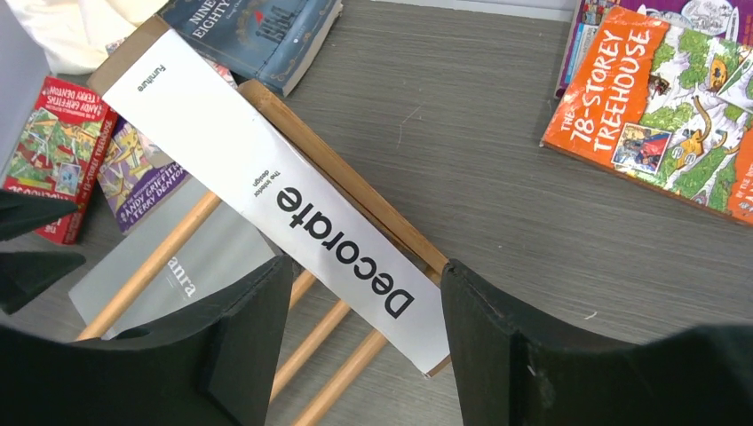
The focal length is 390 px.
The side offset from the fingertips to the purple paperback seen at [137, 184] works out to 11.2 inches left.
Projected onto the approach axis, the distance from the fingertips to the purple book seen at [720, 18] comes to 11.2 inches.
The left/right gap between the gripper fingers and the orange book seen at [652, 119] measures 10.0 inches right.
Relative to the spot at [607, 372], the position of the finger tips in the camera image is higher.
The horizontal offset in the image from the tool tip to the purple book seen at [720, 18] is 12.9 inches right.
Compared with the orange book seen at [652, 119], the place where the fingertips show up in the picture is lower.
